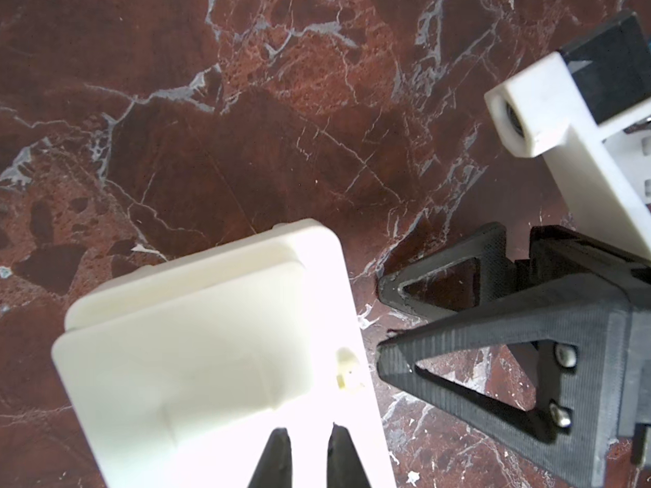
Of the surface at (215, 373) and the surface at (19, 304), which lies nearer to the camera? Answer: surface at (215, 373)
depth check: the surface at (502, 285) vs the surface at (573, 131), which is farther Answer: surface at (502, 285)
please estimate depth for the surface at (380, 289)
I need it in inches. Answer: 8.6
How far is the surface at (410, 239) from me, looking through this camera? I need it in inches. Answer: 8.9
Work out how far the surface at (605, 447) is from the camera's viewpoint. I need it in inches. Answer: 4.7
